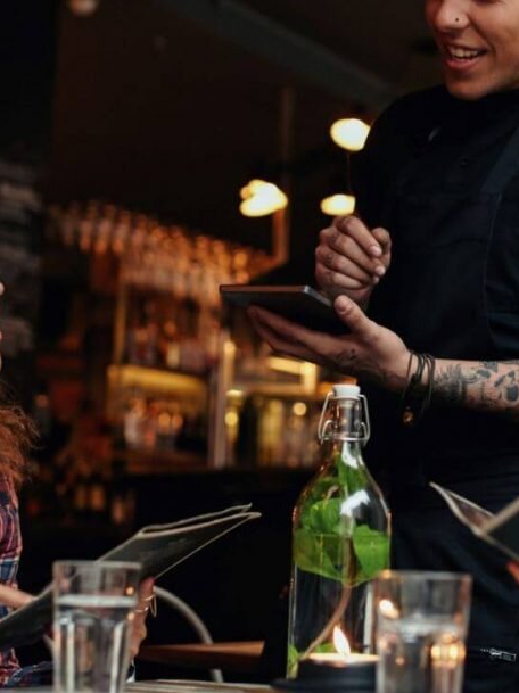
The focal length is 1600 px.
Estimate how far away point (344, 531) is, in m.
1.895
